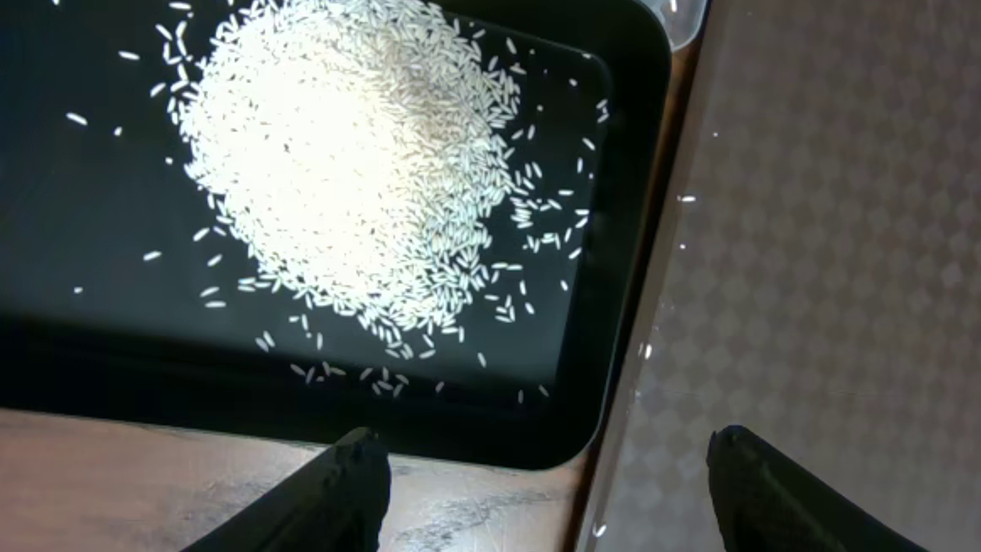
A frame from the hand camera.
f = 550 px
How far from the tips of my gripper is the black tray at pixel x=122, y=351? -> 8.1 inches
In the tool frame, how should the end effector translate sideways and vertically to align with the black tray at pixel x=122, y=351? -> 6.6 inches to the left, 2.1 inches down
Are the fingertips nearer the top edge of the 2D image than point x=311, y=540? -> yes
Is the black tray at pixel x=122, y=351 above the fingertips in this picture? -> yes
